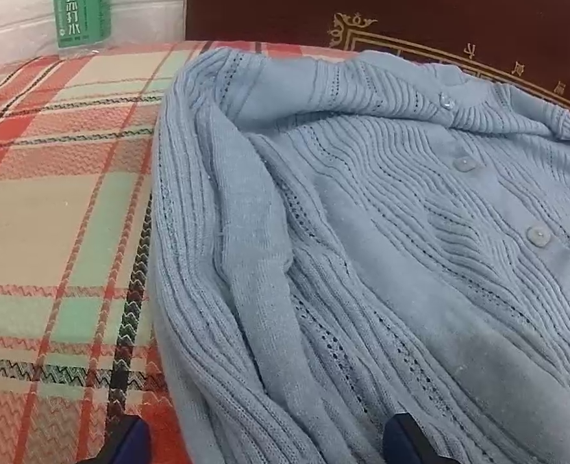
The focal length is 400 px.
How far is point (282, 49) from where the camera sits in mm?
370

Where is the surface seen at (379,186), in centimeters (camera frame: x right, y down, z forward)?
(4.9, -2.5, 20.5)

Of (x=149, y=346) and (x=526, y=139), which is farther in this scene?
(x=526, y=139)

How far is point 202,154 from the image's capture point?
175 millimetres

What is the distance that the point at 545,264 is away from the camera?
0.584ft

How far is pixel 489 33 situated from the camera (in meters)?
0.393

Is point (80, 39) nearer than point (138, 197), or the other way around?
point (138, 197)

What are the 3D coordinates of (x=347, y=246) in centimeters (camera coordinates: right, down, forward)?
(2.7, 0.6, 16.9)

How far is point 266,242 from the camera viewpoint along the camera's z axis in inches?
6.04

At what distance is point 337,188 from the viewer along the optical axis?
195mm

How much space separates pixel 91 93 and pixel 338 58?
22.7 centimetres

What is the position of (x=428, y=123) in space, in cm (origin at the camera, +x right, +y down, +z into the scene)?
(10.0, -7.9, 26.2)

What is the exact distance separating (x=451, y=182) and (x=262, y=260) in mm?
132

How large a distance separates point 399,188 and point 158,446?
6.62 inches

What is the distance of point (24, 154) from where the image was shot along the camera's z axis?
0.213 metres

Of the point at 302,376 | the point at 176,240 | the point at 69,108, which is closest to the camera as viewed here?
the point at 302,376

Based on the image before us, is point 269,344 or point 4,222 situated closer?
point 269,344

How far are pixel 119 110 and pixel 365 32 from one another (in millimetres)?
292

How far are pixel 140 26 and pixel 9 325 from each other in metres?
0.399

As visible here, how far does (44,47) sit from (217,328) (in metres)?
0.470

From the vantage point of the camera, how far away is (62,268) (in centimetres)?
15.4

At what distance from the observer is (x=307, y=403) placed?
11.1cm

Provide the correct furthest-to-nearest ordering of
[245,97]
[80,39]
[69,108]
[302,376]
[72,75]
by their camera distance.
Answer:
[80,39] > [72,75] > [69,108] > [245,97] > [302,376]
